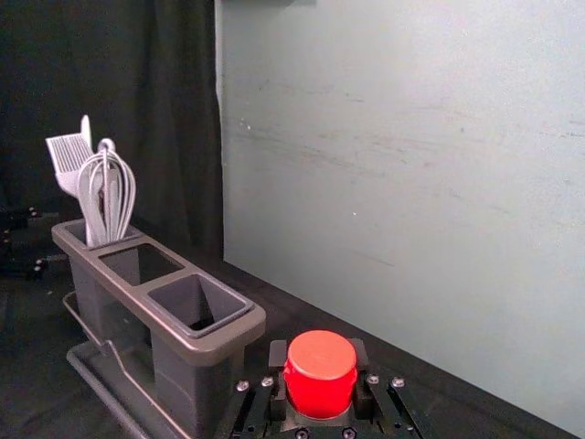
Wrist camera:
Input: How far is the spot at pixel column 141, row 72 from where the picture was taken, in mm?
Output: around 832 mm
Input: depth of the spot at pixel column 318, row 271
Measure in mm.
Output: around 897 mm
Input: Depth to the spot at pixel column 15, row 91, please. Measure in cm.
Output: around 71.5 cm
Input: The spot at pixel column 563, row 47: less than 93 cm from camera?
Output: yes
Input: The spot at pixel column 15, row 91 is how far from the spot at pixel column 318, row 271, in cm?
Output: around 75.2 cm
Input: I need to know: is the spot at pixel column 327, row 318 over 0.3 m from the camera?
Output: yes
